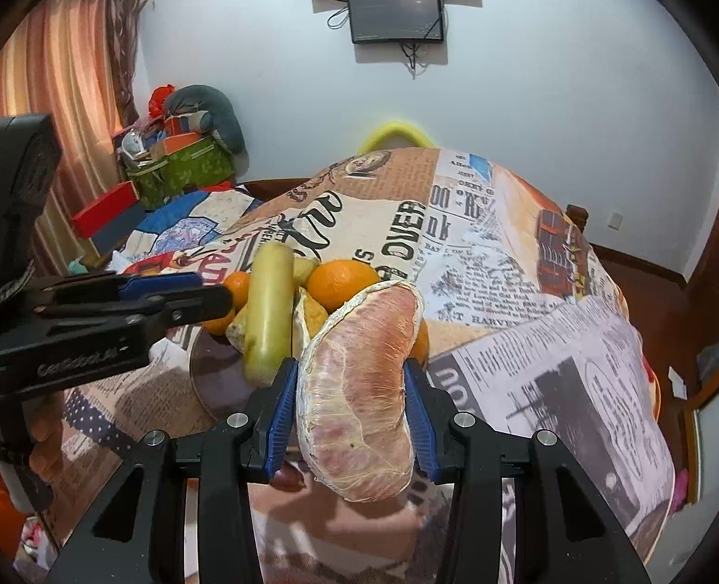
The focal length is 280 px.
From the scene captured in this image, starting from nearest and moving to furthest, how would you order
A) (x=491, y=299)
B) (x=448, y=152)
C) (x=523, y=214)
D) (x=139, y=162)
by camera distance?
(x=491, y=299) < (x=523, y=214) < (x=448, y=152) < (x=139, y=162)

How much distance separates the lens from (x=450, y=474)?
63 millimetres

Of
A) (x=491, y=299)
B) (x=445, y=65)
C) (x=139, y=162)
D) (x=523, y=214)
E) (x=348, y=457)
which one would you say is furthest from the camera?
(x=139, y=162)

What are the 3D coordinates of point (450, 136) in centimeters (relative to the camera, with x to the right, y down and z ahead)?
(43.1, -73.1, 115.2)

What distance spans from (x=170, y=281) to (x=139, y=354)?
3.62 inches

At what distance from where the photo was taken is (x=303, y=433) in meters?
0.091

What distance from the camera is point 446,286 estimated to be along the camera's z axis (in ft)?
0.961

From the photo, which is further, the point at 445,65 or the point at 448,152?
the point at 445,65

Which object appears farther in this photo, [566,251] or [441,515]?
[566,251]

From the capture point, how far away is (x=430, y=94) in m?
1.038

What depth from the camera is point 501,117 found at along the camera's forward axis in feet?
3.303

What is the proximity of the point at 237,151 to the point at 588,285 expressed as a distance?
1718 mm

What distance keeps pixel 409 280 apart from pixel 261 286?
17.5cm

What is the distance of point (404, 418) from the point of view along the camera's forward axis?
4.01 inches

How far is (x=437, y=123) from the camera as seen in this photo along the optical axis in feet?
3.701

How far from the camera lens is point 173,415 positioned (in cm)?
17.9

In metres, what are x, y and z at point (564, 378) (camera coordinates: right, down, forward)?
(0.176, 0.072, 0.190)

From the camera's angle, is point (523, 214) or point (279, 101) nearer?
point (523, 214)

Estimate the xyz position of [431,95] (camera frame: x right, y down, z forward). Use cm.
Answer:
(33.3, -89.0, 104.1)

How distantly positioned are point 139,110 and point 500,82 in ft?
7.273

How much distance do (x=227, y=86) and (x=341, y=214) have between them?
4.899 ft

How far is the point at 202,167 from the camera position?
4.238 feet

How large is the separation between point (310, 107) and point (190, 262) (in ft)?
4.076
